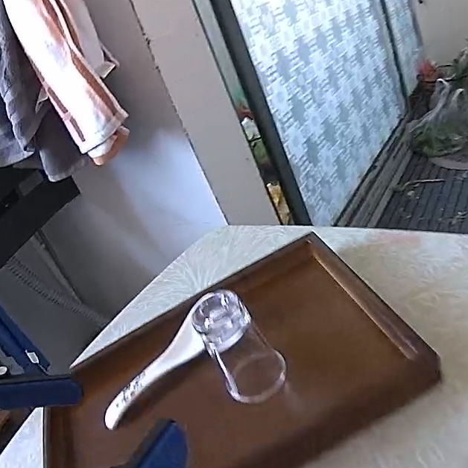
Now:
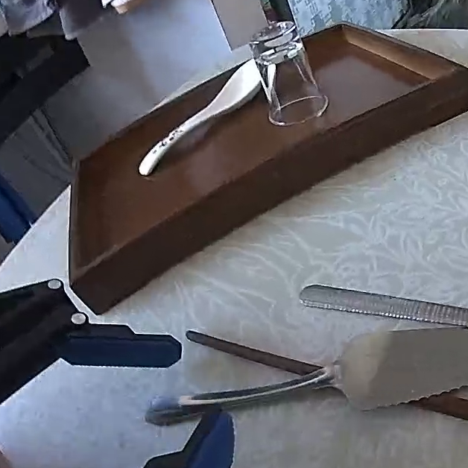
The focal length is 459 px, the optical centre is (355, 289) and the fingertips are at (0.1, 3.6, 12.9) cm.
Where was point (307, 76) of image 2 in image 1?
[261, 338]
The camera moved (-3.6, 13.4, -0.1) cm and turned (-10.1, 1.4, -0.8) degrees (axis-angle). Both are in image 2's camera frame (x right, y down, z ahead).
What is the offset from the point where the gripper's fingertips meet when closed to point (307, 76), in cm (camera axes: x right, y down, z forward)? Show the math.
In image 1: (261, 338)
Lens distortion: too large to triangulate
Estimated depth ≈ 29.1 cm
Right of the camera ≈ -3.3 cm
Down from the camera ≈ -14.7 cm
Offset = (right, down, depth) − fingertips = (-3.3, -14.7, 29.1) − (0.1, 3.6, 12.9) = (-3.4, -18.3, 16.2) cm
If I closed now, would that point be between the fingertips? no
